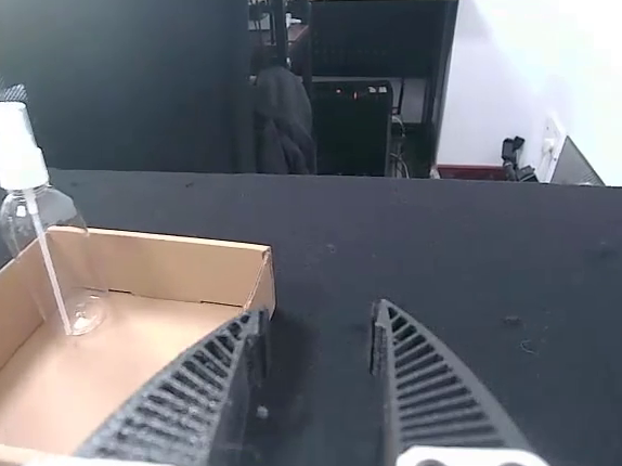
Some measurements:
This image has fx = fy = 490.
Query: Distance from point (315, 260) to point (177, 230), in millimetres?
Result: ~114 millimetres
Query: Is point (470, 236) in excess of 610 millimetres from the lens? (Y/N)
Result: N
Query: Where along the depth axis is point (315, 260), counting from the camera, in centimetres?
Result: Depth: 33.9 centimetres.
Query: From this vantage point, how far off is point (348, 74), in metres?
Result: I'd estimate 1.585 metres.
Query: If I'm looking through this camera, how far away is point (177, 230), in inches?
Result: 14.8 inches or so.
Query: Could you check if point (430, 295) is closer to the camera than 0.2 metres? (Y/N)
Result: N
